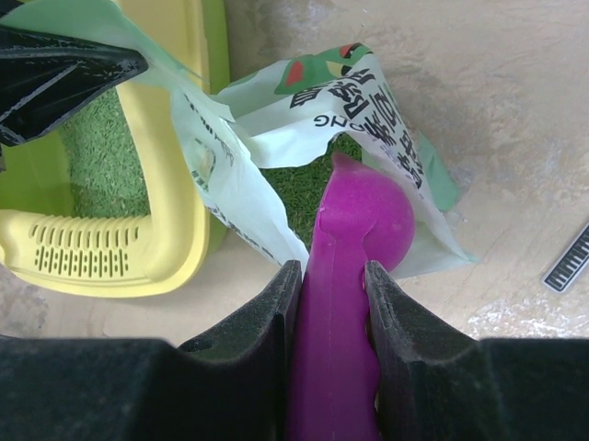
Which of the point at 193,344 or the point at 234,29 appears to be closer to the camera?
the point at 193,344

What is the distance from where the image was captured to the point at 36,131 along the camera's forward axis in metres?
0.237

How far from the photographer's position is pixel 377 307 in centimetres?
9.7

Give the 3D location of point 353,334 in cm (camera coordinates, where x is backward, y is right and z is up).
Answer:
(-10.5, 1.6, -3.1)

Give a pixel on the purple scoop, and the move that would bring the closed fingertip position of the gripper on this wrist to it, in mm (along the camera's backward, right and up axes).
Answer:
[364,216], offset (-27, 17, 20)

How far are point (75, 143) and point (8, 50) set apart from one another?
34.8 centimetres

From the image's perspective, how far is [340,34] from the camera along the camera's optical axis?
0.390m

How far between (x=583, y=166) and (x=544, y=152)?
0.034m

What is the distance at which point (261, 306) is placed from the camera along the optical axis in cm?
9.9

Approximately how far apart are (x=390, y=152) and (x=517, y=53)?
0.706 ft

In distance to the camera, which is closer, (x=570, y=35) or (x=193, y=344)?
(x=193, y=344)

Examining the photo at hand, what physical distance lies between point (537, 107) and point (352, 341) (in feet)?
1.079

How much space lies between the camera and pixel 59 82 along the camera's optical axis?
224mm

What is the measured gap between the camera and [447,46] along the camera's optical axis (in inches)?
13.95

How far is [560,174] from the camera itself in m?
0.327

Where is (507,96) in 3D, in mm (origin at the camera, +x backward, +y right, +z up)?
(-339, 190, 112)

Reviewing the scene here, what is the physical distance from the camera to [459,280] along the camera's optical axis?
1.206ft

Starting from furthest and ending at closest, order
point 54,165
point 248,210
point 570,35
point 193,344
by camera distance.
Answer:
point 54,165, point 570,35, point 248,210, point 193,344
